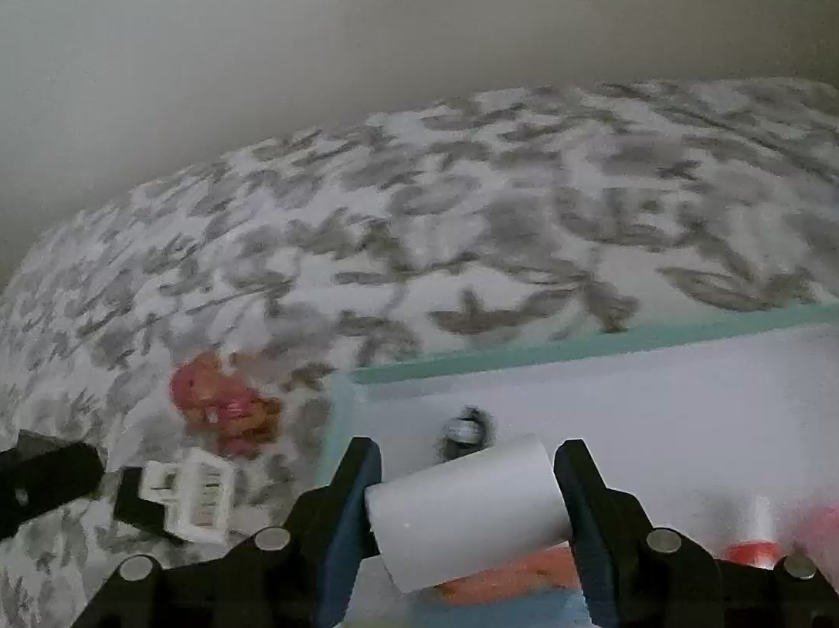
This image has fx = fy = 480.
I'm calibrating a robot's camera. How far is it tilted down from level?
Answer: 49°
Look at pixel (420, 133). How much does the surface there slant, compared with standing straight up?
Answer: 90°
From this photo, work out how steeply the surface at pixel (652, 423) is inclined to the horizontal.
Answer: 0°
